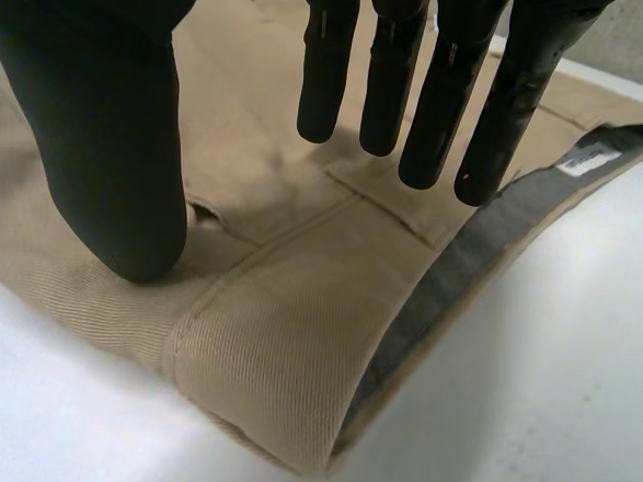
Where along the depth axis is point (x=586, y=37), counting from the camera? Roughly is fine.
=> The distance between the lens and point (x=586, y=37) is 53cm.
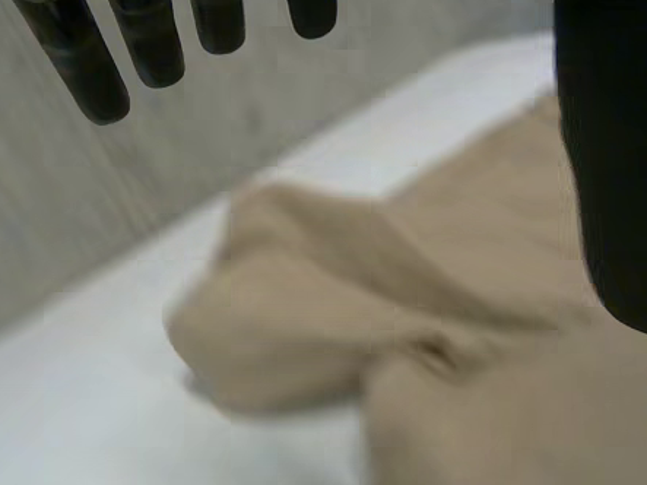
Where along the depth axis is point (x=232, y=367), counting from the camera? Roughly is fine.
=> The distance between the lens and point (x=232, y=367) is 38cm.
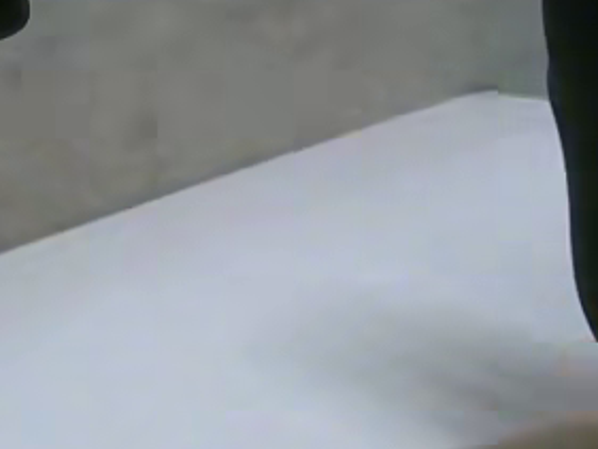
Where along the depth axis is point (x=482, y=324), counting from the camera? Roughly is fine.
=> The distance between the lens and point (x=482, y=324) is 49cm.
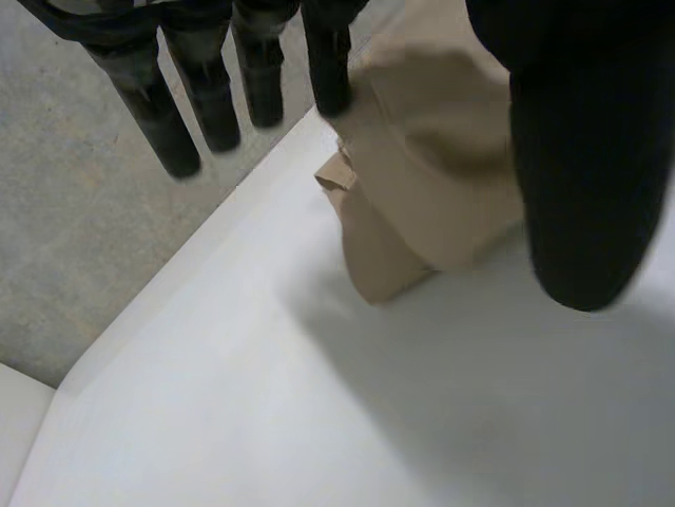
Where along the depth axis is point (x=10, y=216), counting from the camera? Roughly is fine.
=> The distance between the lens and point (x=10, y=216) is 50cm.
